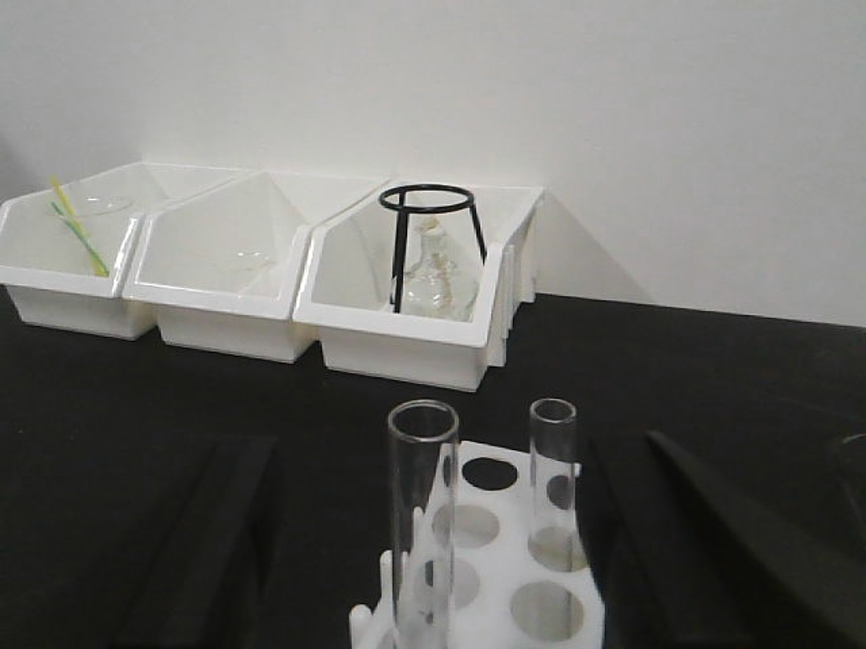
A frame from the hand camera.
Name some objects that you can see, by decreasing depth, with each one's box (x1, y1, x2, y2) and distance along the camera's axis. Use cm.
yellow-green stick: [51, 177, 110, 277]; 66.9 cm
white plastic bin: [123, 172, 384, 362]; 65.9 cm
white plastic bin: [0, 162, 249, 339]; 58.8 cm
clear glass bottle: [401, 216, 478, 320]; 58.0 cm
white plastic bin: [295, 185, 543, 391]; 57.3 cm
black ring stand: [379, 184, 487, 312]; 52.7 cm
clear glass tube: [834, 434, 866, 550]; 44.2 cm
clear glass tube: [529, 398, 586, 572]; 23.9 cm
white test tube rack: [349, 441, 605, 649]; 21.8 cm
clear glass tube: [387, 400, 459, 649]; 17.7 cm

